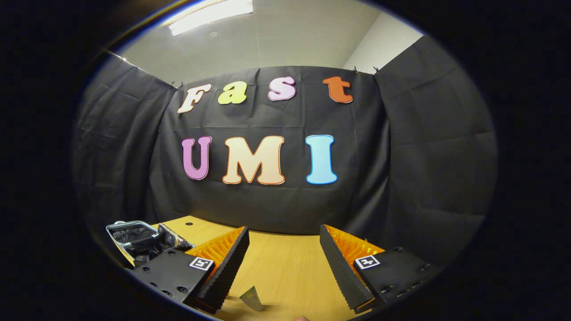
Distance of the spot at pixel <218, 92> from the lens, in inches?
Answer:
35.7
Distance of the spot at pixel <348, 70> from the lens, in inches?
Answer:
34.2
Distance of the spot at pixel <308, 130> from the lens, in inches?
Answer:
32.0
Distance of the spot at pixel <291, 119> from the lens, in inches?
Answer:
32.7
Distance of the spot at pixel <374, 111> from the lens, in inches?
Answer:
31.6
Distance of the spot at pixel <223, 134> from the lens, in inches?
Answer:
32.6
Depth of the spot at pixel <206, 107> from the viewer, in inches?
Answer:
34.8
